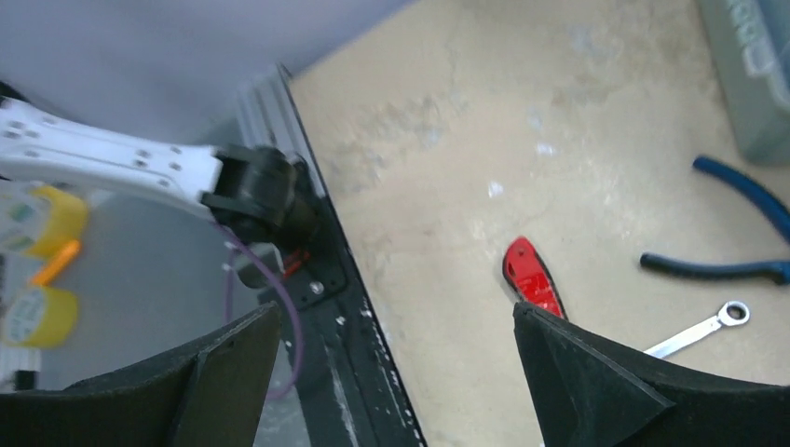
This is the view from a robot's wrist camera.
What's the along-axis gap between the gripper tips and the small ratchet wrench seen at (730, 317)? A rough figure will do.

9 cm

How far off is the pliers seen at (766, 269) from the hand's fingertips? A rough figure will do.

34 cm

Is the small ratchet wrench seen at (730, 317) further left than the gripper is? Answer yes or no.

no

